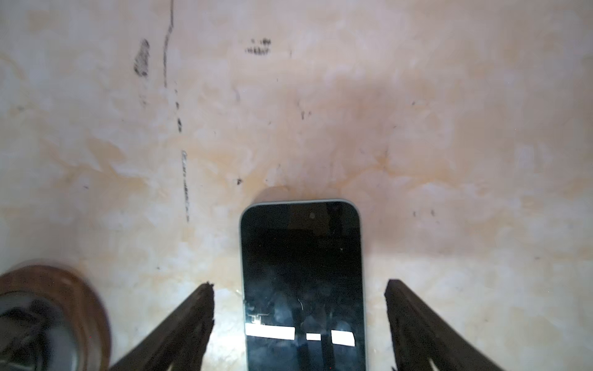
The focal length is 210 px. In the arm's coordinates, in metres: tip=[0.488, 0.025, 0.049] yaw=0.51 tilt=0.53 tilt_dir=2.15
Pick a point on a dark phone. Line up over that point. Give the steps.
Dark phone: pixel (303, 257)
Spot straight below the gripper: (299, 276)
Error right in the image ≈ 0.003 m
Error up in the image ≈ 0.011 m
Image right, in the arm's axes = (cos(yaw), sin(yaw)) = (cos(0.51), sin(0.51)) = (0.873, 0.488)
Image up, in the arm's axes = (-sin(yaw), cos(yaw)) = (-0.488, 0.873)
Move = error right × image right + error up × image up = 0.003 × (0.873, 0.488) + 0.011 × (-0.488, 0.873) = (-0.003, 0.011) m
New position = tip + move = (0.488, 0.025) + (-0.003, 0.011) = (0.485, 0.036) m
Length of the move = √((-0.003)² + 0.011²) = 0.011 m
Lined up already (within 0.02 m)? 0.011 < 0.02, so yes
